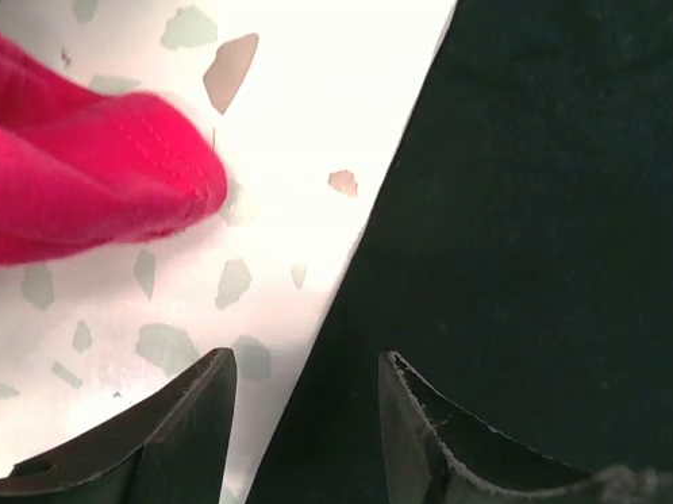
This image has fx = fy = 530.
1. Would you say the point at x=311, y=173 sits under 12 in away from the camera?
yes
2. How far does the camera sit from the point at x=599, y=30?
17.9 cm
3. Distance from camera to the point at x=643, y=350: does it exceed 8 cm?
yes
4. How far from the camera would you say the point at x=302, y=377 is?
16.9 cm
